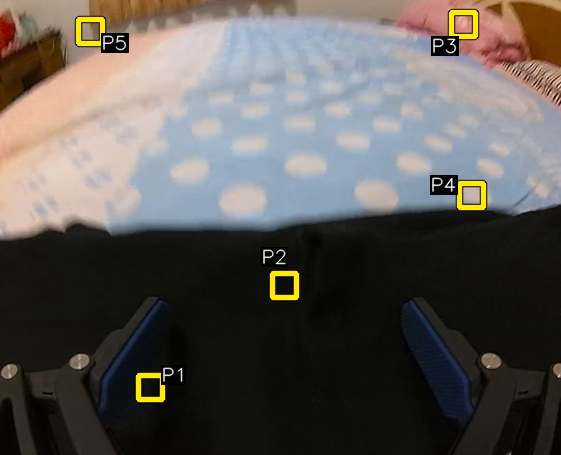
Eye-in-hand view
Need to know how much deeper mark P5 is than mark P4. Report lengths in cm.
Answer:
133.5 centimetres.
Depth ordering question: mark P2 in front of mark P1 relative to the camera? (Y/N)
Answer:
N.
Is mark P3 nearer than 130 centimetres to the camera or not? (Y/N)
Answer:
Y.
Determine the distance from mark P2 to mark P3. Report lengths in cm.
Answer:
121.9 centimetres.
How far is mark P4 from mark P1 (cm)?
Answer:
23.9 centimetres.
